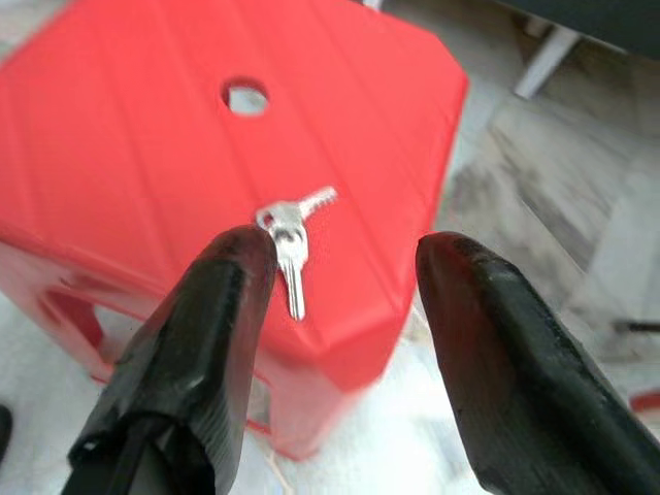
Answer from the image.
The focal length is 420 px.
Question: What's the distance to pixel column 23, row 473 from the camera position (inches)?
Answer: 19.4 inches

Question: What's the distance to pixel column 354, row 218 from the camera position (inches)?
Answer: 8.9 inches

Question: What's the distance to pixel column 646, row 191 from the camera position (inches)?
Answer: 34.9 inches

Question: What's the distance to pixel column 624, row 219 from the camera position (inches)?
Answer: 33.3 inches

Question: What's the distance to pixel column 509, row 125 from the camera position (inches)?
Answer: 35.5 inches

Question: What's the distance to pixel column 217, row 28 from the camera position (inches)?
Answer: 10.9 inches

Question: I'd like to know the distance between pixel column 217, row 28 and pixel column 354, row 218. Use inches.
Answer: 6.4 inches

Question: From the camera, how far is pixel column 449, row 448 (inches)?
Answer: 23.0 inches

